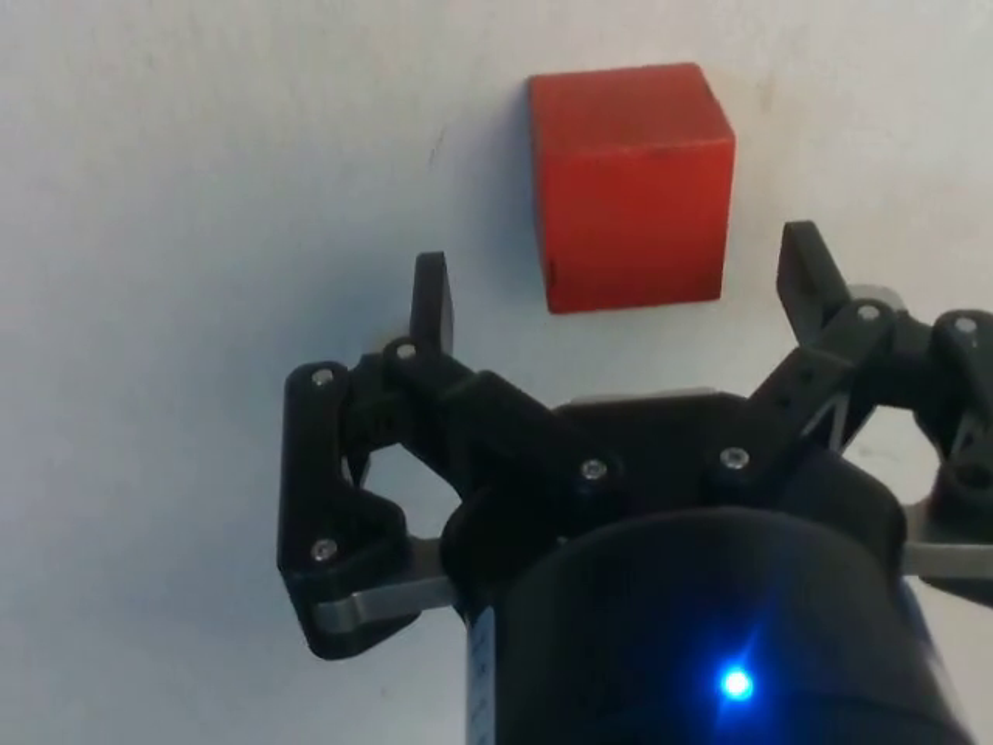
<question>need width of the red cube
[A] 4.9 cm [B] 3.1 cm</question>
<answer>A</answer>
